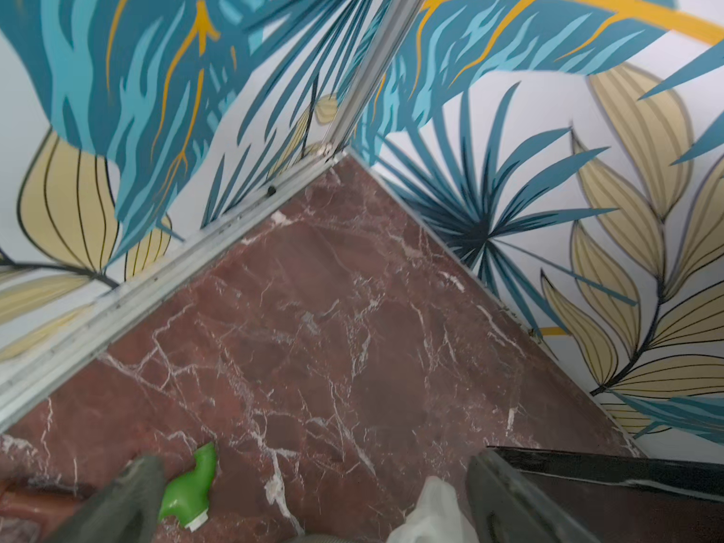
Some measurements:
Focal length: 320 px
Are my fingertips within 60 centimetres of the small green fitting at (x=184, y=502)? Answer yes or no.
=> yes
